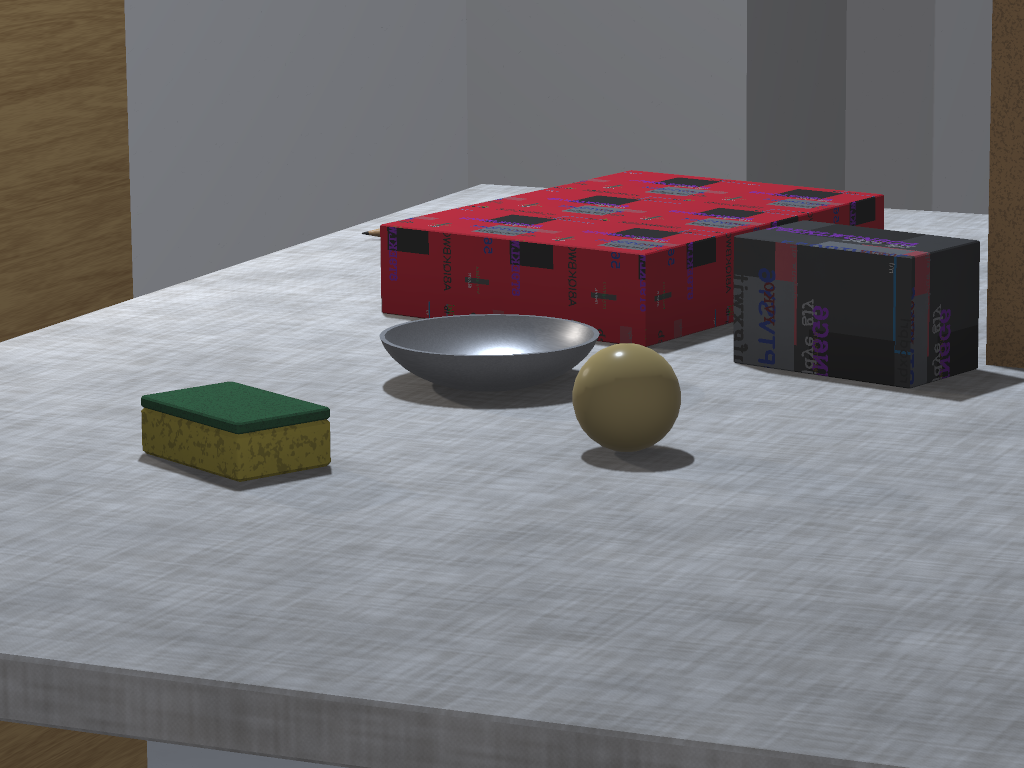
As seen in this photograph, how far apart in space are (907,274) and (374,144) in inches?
146.01

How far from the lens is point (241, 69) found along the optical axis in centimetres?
554.7

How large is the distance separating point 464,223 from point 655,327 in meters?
0.17

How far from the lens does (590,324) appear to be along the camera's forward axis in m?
2.21

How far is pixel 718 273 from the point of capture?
7.350ft

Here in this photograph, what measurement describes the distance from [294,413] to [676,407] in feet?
0.65

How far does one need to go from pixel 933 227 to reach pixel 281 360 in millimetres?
638

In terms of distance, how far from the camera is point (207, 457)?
186.6 centimetres

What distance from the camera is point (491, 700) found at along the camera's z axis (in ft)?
4.82

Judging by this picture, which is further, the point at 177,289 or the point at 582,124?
the point at 582,124

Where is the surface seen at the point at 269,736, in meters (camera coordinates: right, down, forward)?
(-0.099, 0.144, 1.494)

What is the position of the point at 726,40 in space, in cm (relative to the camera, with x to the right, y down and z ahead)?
(29.2, -46.7, 496.5)

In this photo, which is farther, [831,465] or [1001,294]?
[1001,294]

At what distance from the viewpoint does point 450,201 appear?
2746 mm

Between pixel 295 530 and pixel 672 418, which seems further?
pixel 672 418

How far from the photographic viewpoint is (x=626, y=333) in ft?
7.19

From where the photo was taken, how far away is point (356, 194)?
5712 mm
